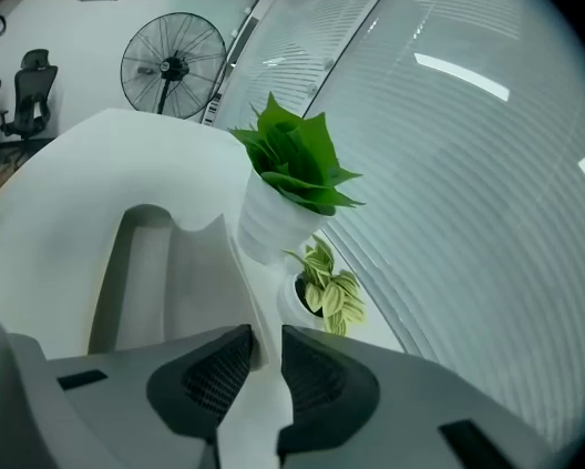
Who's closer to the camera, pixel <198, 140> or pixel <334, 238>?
pixel <334, 238>
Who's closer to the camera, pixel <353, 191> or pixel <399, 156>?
pixel <399, 156>
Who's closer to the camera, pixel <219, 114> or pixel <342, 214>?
pixel <342, 214>
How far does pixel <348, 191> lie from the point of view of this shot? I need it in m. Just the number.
0.352
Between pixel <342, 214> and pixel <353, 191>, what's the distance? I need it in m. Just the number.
0.054
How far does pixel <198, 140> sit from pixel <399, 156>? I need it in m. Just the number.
0.542
